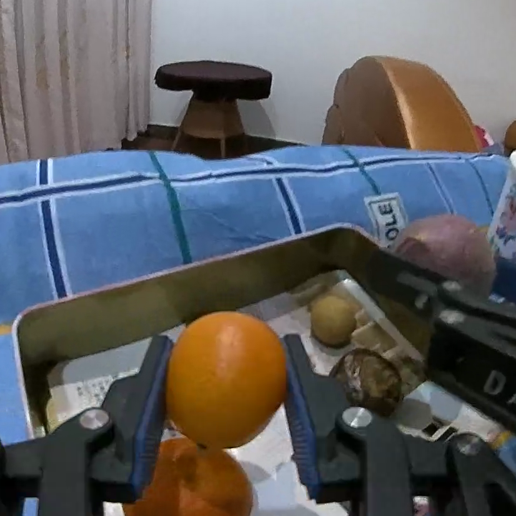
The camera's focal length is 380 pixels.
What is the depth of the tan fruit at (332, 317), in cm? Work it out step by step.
Actual size: about 2.9 cm
Edges: (332, 294), (332, 347)
Size in pixels = 347 - 294 = 53 px
Depth = focal length * actual size / size in pixels = 380 * 2.9 / 53 = 20.8 cm
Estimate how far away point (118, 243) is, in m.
0.22
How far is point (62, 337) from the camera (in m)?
0.17
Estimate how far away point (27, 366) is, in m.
0.15
